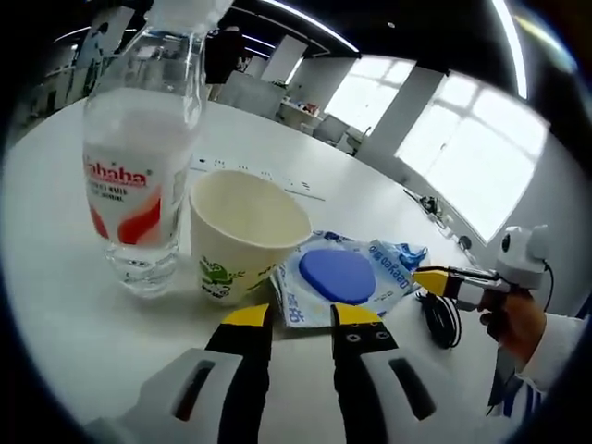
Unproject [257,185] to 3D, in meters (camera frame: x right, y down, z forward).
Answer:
(-0.031, -0.024, 0.132)

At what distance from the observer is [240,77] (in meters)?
1.073

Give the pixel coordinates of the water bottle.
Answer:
[139,177]

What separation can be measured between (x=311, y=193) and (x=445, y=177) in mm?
2299

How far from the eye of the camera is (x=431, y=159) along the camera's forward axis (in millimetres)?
2006

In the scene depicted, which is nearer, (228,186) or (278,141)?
(228,186)

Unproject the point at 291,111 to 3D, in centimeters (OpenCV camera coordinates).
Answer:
(-18.6, -196.6, 315.1)

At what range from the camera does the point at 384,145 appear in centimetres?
262.6

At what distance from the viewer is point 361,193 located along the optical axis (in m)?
0.536

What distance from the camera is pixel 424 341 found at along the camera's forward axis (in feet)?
0.622

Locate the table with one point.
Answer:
[65,305]

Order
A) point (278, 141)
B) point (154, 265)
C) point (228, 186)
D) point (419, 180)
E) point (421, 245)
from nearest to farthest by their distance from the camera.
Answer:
point (154, 265)
point (228, 186)
point (421, 245)
point (278, 141)
point (419, 180)

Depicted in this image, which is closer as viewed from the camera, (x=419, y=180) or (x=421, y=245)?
(x=421, y=245)

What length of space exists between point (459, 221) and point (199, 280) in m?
2.332

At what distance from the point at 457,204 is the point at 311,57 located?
6172mm

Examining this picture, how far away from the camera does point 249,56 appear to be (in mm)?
3897

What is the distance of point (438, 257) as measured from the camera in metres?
0.504

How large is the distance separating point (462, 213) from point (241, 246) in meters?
2.379

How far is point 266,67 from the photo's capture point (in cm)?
410.9
